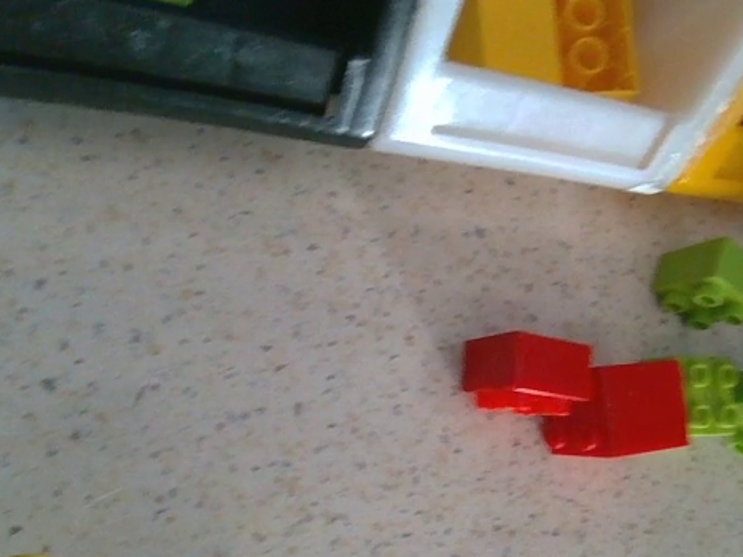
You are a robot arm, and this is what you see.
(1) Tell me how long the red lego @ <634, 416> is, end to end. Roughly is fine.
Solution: 5 centimeters
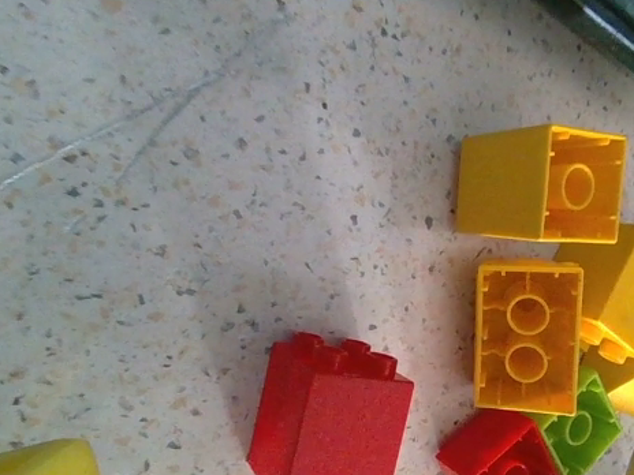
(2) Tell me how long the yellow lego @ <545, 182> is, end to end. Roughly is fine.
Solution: 5 centimeters
